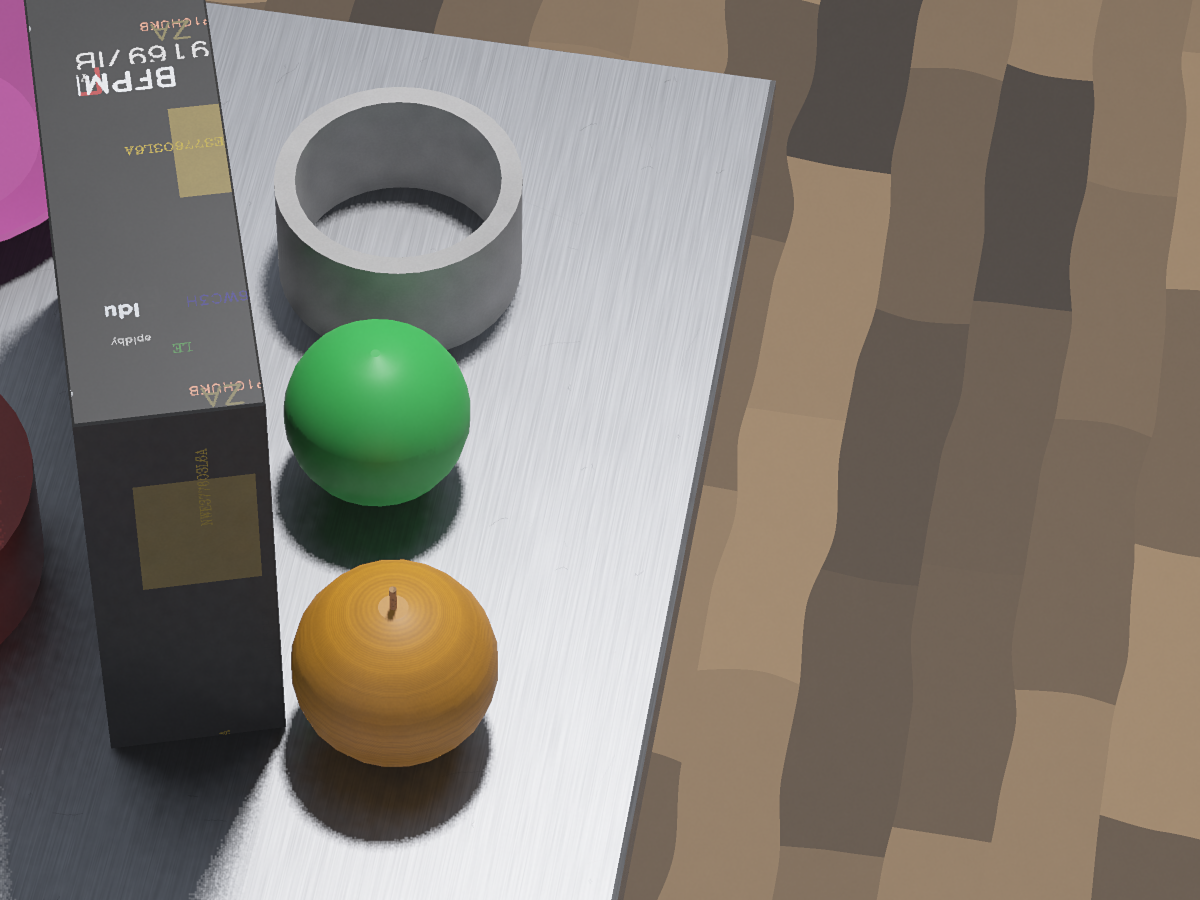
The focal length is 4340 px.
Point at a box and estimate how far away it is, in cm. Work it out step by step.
Location: (159, 367)
Opposite edges: (66, 374), (257, 352)
Size in the image = sqrt((257 - 66)**2 + (374 - 352)**2) = 192 px
True size ~ 6.0 cm
Distance from the camera = focal length * true size / size in the image = 4340 * 6.0 / 192 = 135.6 cm
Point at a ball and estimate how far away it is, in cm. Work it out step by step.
Location: (377, 412)
Opposite edges: (283, 412), (470, 412)
Size in the image = 470 - 283 = 187 px
True size ~ 6.6 cm
Distance from the camera = focal length * true size / size in the image = 4340 * 6.6 / 187 = 153.2 cm
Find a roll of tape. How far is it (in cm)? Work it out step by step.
Location: (396, 156)
Opposite edges: (276, 215), (521, 220)
Size in the image = sqrt((521 - 276)**2 + (220 - 215)**2) = 245 px
True size ~ 8.9 cm
Distance from the camera = focal length * true size / size in the image = 4340 * 8.9 / 245 = 157.7 cm
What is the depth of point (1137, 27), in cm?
255.4
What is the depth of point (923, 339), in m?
2.405
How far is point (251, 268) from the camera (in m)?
1.628
